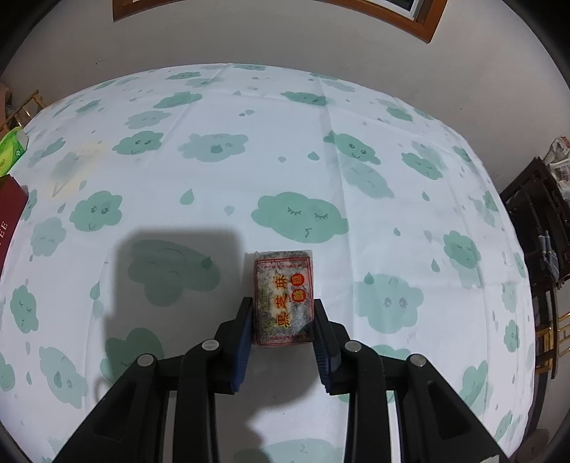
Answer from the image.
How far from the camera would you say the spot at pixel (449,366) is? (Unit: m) approximately 0.120 m
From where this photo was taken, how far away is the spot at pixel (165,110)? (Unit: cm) approximately 21.0 cm
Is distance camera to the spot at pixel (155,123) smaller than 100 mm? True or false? false
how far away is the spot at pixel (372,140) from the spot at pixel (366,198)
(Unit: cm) approximately 10.7 cm
